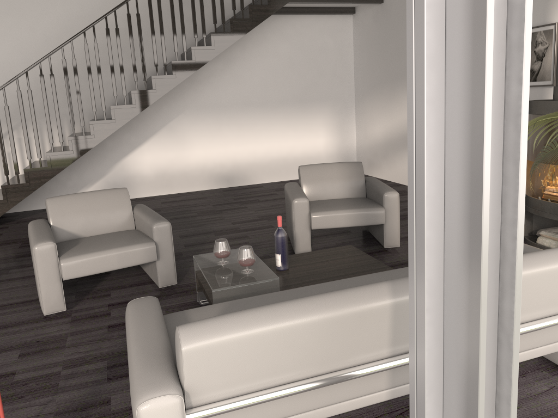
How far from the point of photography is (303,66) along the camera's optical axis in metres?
7.97

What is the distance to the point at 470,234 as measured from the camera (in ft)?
3.61

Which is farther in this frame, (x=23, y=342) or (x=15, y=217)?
(x=15, y=217)

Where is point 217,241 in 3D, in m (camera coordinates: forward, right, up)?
(3.09, -0.39, -0.33)

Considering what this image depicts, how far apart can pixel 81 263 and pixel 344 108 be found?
19.5ft

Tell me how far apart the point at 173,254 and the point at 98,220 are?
30.0 inches

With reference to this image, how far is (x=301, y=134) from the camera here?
8156 millimetres

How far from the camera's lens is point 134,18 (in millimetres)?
7014

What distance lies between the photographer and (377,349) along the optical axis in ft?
5.74

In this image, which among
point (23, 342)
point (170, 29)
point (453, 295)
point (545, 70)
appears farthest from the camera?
point (170, 29)

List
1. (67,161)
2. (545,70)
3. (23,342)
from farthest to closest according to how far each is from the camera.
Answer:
(67,161) → (545,70) → (23,342)

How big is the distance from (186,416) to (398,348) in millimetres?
790

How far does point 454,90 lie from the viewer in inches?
43.1

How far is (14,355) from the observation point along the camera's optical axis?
2821 mm

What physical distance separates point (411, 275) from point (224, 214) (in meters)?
4.86

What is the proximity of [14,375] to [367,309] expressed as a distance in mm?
2075

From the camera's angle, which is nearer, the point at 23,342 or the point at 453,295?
the point at 453,295

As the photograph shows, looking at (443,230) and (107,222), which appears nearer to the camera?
(443,230)

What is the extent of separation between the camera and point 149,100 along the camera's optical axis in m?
6.32

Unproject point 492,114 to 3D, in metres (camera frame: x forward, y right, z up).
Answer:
(1.08, 0.48, 0.17)

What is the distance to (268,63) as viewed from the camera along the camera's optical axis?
25.5ft

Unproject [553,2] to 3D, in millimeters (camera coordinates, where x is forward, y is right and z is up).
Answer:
(4510, 2563, 1757)

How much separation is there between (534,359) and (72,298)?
3.08 m
